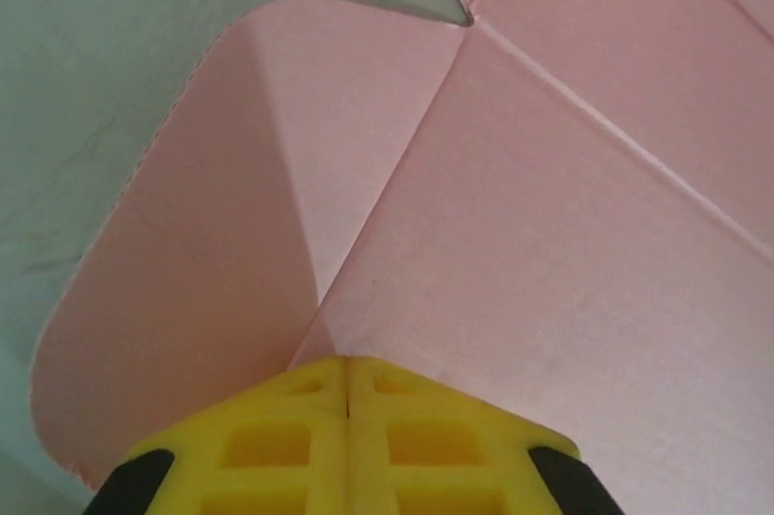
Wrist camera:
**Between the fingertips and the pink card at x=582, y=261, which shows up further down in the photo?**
The fingertips

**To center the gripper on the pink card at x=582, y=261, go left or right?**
Right

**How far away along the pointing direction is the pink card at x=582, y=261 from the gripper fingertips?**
0.019 metres

